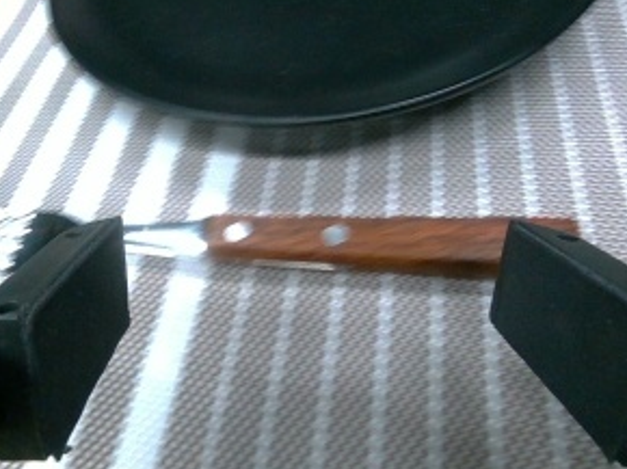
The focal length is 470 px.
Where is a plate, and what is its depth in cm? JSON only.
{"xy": [325, 31], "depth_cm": 17.4}
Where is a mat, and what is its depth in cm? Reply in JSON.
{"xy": [347, 387], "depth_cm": 11.5}
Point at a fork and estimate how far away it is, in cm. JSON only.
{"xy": [390, 238], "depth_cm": 12.2}
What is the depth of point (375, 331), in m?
0.121
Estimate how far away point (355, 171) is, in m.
0.148
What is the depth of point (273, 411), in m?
0.115
